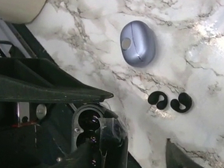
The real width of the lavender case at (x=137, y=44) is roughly 47 mm.
